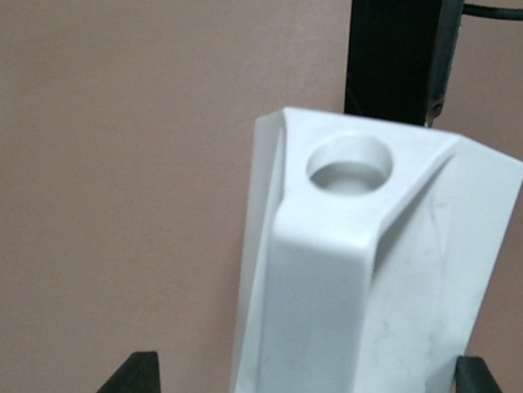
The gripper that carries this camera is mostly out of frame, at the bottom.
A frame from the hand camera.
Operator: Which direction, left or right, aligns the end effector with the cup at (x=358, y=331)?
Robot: Right.
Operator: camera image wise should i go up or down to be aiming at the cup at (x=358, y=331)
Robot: Up.
